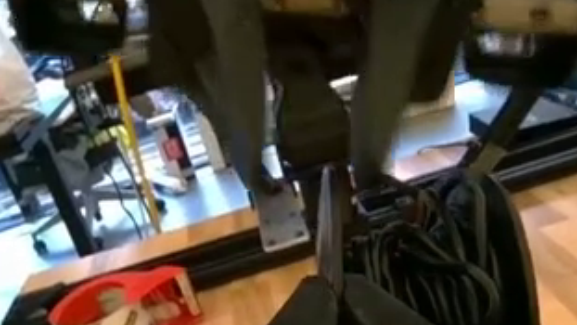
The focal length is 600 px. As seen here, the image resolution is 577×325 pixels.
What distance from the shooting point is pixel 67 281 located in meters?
0.720

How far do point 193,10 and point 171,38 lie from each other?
1.2cm

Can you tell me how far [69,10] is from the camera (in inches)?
7.77

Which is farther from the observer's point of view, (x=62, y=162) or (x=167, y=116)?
(x=167, y=116)

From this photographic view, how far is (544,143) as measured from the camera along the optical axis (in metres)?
0.690

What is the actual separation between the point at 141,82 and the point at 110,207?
218.0 cm

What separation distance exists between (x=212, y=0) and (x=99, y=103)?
0.929m

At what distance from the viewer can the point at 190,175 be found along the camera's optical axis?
11.232 feet

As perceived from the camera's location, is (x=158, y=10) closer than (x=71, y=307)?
Yes

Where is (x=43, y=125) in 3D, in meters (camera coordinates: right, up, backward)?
(-0.817, 0.123, -1.976)

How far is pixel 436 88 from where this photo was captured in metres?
0.193

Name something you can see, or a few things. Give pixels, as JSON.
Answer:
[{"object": "cord", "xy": [440, 275]}]

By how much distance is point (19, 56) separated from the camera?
2.006 meters

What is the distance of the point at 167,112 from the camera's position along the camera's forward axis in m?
3.330

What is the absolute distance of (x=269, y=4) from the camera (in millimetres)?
192

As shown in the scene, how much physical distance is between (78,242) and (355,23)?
90.21 inches

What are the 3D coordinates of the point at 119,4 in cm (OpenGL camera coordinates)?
(-5.4, 5.0, -19.2)

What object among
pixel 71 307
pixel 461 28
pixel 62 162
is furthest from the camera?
pixel 62 162
